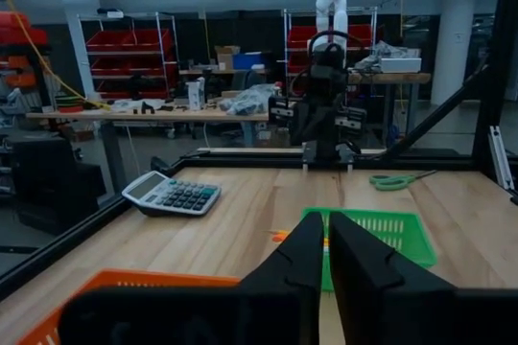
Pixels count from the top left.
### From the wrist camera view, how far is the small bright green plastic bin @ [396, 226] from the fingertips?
33.2 cm

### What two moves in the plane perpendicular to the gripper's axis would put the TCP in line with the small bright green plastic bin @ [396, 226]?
11.7 cm right and 15.1 cm down

